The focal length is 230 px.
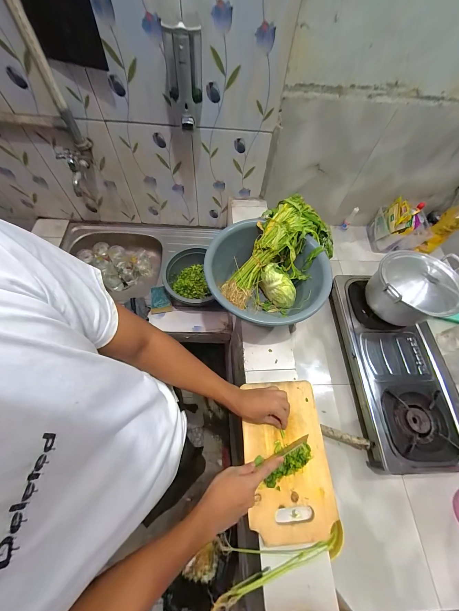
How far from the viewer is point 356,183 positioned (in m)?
1.07

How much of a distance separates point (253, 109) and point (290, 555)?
1041mm

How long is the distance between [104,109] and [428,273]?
42.52 inches

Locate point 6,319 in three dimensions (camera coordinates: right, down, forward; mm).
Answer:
(-176, 11, 181)

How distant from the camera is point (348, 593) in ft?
2.08

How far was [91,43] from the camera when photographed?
52.0 centimetres

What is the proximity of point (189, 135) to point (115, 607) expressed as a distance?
0.91m

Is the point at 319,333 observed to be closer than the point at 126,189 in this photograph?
No

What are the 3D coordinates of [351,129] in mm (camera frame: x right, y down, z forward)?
(460, -665, 868)

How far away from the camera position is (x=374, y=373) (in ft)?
2.66

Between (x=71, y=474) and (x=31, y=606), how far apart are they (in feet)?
0.27

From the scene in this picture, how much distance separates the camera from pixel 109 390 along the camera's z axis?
267 mm

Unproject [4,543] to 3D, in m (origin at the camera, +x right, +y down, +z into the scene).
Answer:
(-0.156, 0.166, 0.160)

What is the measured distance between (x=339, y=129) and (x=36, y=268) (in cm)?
107.8

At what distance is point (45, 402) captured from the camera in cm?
19.0

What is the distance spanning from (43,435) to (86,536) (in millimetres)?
121

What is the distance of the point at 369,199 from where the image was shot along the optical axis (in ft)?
3.73

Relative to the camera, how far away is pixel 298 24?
1.771ft

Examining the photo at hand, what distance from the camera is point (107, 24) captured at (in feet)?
1.59

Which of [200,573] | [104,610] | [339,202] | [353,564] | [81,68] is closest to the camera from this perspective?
[104,610]

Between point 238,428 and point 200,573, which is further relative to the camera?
point 238,428

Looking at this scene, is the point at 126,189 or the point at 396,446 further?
the point at 126,189

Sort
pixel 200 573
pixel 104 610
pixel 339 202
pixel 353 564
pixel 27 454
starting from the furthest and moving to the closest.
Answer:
pixel 339 202
pixel 200 573
pixel 353 564
pixel 104 610
pixel 27 454
